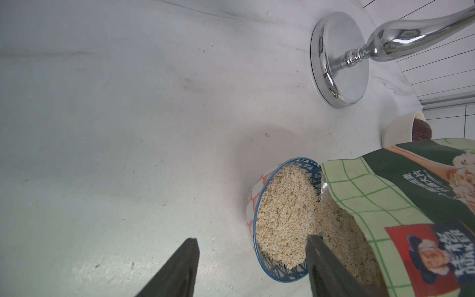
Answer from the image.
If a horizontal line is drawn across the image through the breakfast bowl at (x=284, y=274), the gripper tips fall above it.
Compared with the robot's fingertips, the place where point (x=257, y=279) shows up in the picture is lower.
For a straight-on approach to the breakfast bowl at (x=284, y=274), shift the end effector 2 in right and 4 in down.
